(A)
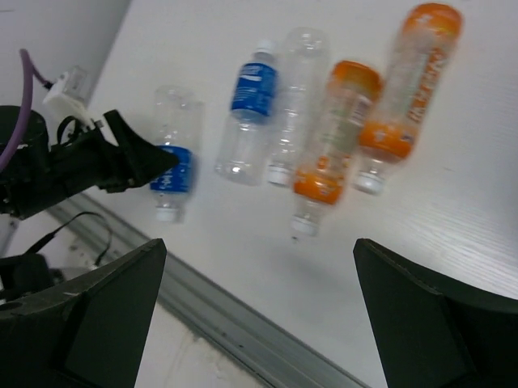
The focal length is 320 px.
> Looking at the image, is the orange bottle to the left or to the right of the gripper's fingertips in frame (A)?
right
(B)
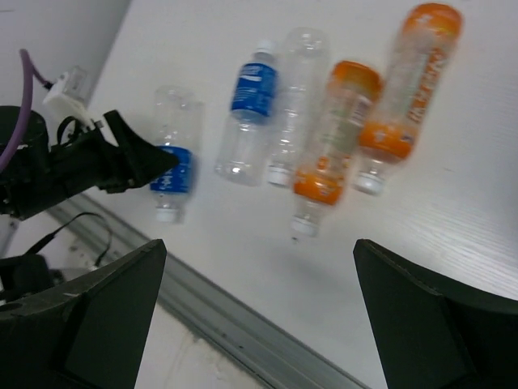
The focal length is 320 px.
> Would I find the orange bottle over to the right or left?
right
